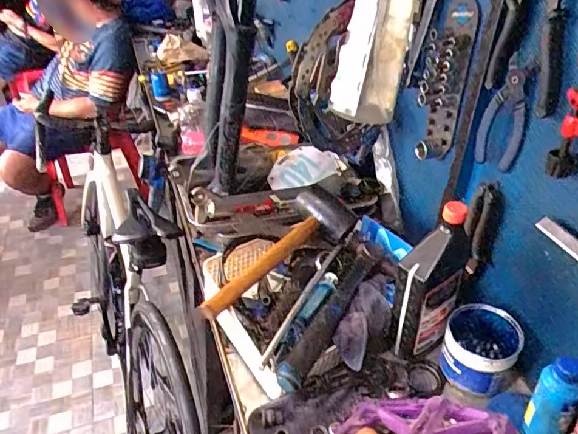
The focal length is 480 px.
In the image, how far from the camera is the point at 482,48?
678mm

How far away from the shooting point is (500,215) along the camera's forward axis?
0.704 metres

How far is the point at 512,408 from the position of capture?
0.683 metres

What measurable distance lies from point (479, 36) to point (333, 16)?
30.2cm

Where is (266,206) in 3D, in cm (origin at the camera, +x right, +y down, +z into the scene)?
(-4.2, -2.0, 89.4)

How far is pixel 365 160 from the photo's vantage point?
39.94 inches

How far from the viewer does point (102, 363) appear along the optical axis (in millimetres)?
1704

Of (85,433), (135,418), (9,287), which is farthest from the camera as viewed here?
(9,287)

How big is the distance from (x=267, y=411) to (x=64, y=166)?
2096mm

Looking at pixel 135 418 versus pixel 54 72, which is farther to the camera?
pixel 54 72

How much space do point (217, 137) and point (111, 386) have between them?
1179mm

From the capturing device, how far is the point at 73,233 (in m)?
2.219

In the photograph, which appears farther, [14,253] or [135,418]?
[14,253]

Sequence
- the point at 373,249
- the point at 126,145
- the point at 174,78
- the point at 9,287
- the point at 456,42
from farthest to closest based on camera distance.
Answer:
the point at 126,145 → the point at 9,287 → the point at 174,78 → the point at 373,249 → the point at 456,42

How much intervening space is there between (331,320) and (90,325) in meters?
1.456

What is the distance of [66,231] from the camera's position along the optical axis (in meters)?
2.253

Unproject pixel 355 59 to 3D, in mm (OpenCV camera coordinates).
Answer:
(63, -150, 454)

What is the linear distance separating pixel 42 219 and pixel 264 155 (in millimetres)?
1645

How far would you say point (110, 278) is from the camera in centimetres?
145.8

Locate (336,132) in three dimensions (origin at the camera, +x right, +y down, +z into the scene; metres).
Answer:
(0.056, -0.101, 0.569)

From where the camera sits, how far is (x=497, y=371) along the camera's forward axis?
65.5cm

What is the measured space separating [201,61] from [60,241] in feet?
4.031
